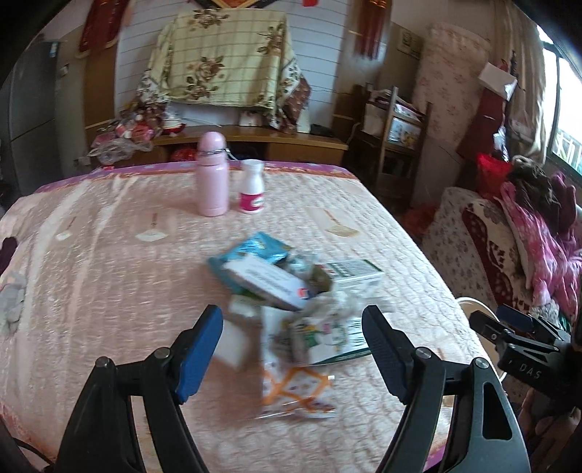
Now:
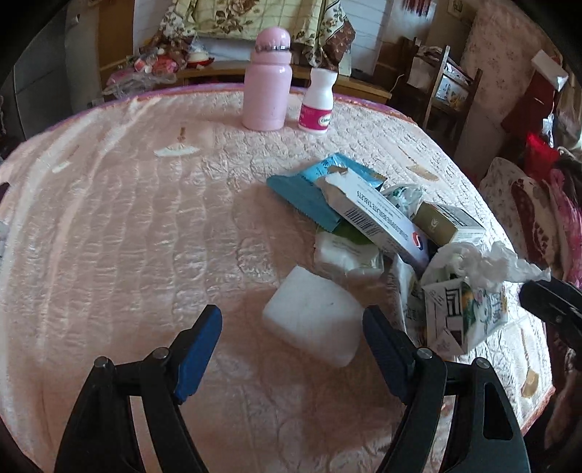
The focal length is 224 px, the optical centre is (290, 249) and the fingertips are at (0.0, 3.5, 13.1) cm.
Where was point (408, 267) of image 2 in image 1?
[283, 313]
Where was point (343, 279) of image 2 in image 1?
[244, 322]
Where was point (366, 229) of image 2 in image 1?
[257, 292]
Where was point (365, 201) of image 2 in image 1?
[253, 274]
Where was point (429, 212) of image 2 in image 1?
[318, 271]
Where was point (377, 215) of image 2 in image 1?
[262, 283]
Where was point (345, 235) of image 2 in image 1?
[249, 296]
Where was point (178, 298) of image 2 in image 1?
[155, 335]
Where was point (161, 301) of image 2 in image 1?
[145, 336]
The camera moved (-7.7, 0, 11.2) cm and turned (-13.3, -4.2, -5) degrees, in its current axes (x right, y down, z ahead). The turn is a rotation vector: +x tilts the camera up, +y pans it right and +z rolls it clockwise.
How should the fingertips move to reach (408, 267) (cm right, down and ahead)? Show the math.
Match in image 1: (283, 313)
Lens distortion: too large to triangulate
Estimated depth ~ 13.8 cm
Right of the camera ~ 8.1 cm
Down from the camera ~ 1.2 cm
From the fingertips = (right, down, depth) - fingertips = (8.1, 1.2, 13.8) - (0.0, 3.5, 13.1) = (8.1, -2.3, 0.7) cm
Between the fingers? no
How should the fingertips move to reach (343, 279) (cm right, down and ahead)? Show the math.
Match in image 1: (244, 322)
Lens distortion: small
Corrected for the turn = (244, 322) rotated by (13.3, 4.2, 5) degrees = (259, 264)
Parallax in x = 259 - 343 = -84 px
Pixels from centre = 259 - 290 = -31 px
Depth = (focal length * move right - pixels from centre * move ahead) / parallax = (224 * (-7.7) - (-31) * 11.2) / (-84) = (-1724.8 - (-347.2)) / (-84) = -1377.6 / (-84) = 16.4 cm
Right of the camera = (x - centre x) * depth / focal length = (343 - 290) * 16.4 / 224 = 3.9 cm
Down from the camera = (y - centre y) * depth / focal length = (279 - 249) * 16.4 / 224 = 2.2 cm
From the fingertips = (right, down, depth) - fingertips = (3.9, 2.2, 16.4) - (0.0, 3.5, 13.1) = (3.9, -1.3, 3.3) cm
Between the fingers? no
